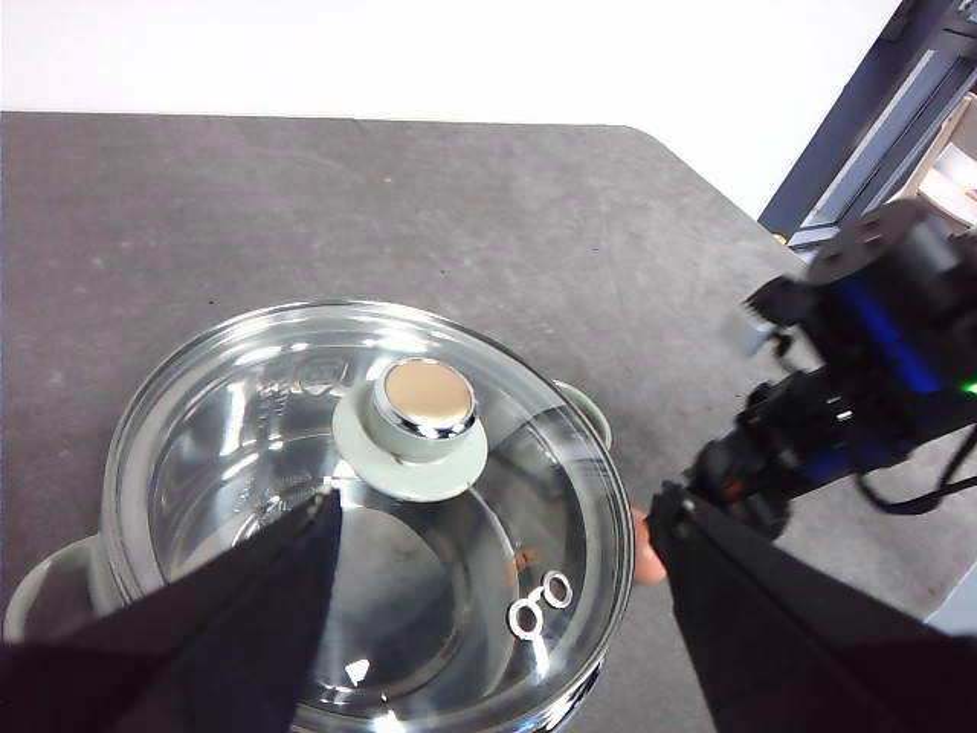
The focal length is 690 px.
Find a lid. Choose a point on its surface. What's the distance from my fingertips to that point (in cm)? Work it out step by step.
Where the fingertips would meet: at (499, 507), depth ≈ 13.3 cm
Lid: at (486, 553), depth ≈ 40.4 cm
Ahead = object depth − fingertip depth = 40.4 − 13.3 = 27.1 cm
Right of the fingertips ≈ -0.8 cm
Down from the fingertips ≈ 8.2 cm
Distance = √(ahead² + right² + down²) = √(27.1² + (-0.8)² + 8.2²) = 28.3 cm
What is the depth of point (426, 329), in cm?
40.1
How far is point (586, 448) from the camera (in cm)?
38.6
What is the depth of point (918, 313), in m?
0.32
